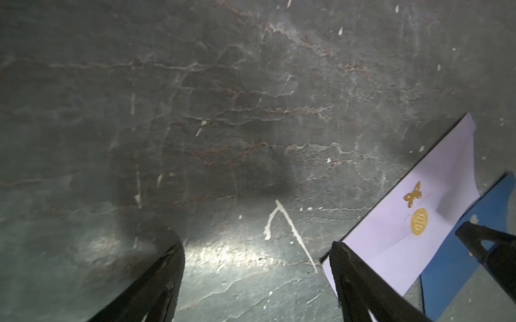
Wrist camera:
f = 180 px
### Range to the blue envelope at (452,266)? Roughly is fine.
approximately 0.23 metres

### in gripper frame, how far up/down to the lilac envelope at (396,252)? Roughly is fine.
0.07 metres down

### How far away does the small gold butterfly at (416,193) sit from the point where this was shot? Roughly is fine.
approximately 0.18 metres

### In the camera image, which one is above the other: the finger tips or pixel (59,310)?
the finger tips

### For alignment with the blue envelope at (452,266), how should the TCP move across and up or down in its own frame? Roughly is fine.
0.25 metres to the right, 0.13 metres down

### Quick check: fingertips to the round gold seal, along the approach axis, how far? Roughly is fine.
approximately 0.07 metres

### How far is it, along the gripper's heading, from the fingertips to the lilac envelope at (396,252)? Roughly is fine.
approximately 0.05 metres

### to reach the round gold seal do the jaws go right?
yes

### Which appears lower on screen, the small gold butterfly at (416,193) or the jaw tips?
the jaw tips

